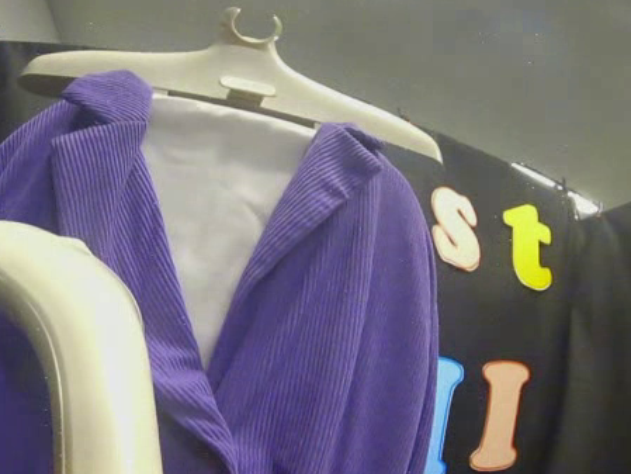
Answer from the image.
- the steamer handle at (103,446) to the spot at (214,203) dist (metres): 0.23
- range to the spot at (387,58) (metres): 2.79
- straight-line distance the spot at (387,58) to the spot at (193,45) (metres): 1.27
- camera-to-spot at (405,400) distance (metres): 0.30
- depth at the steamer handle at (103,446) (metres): 0.10
